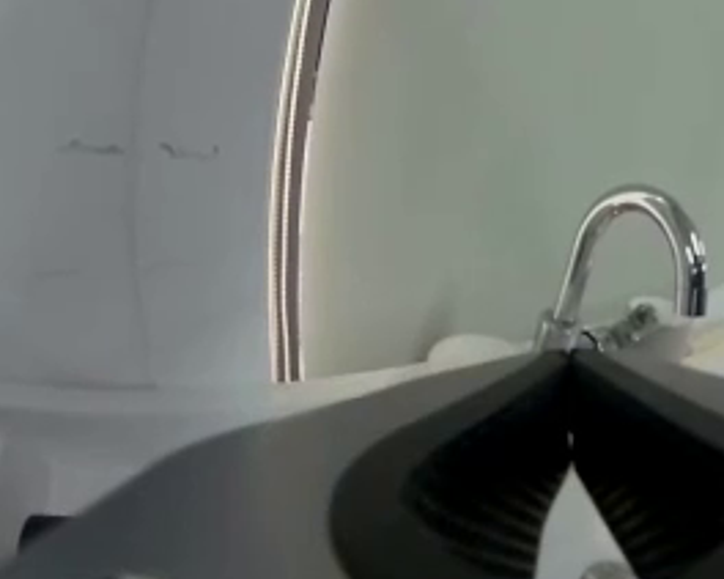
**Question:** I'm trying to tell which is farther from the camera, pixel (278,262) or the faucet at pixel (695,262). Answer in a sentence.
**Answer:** It would be pixel (278,262).

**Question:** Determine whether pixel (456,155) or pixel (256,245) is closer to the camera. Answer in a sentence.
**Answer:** Pixel (256,245) is in front.

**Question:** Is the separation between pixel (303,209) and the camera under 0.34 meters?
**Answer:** no

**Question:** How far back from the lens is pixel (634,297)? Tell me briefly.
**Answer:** Roughly 0.64 meters from the viewpoint.

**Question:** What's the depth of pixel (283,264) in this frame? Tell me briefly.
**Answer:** About 0.49 meters from the camera.

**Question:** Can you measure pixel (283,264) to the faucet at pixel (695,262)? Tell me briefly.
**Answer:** Straight line: 0.40 meters.

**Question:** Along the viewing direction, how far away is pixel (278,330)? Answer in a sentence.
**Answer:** It's roughly 0.51 meters from the lens.

